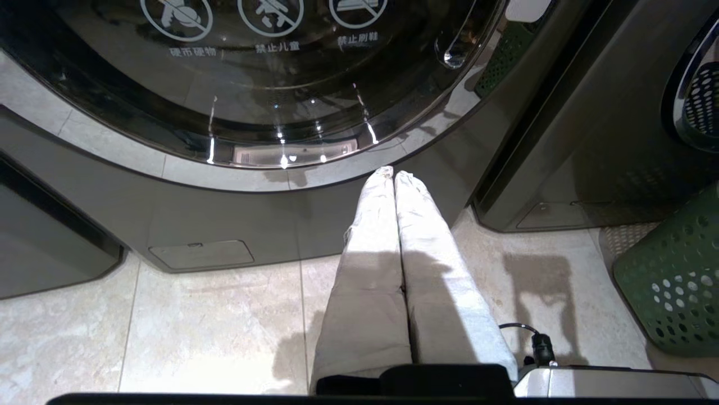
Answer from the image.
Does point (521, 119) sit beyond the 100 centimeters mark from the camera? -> no
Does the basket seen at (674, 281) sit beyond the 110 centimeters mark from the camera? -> no
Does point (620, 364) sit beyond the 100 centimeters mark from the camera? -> no
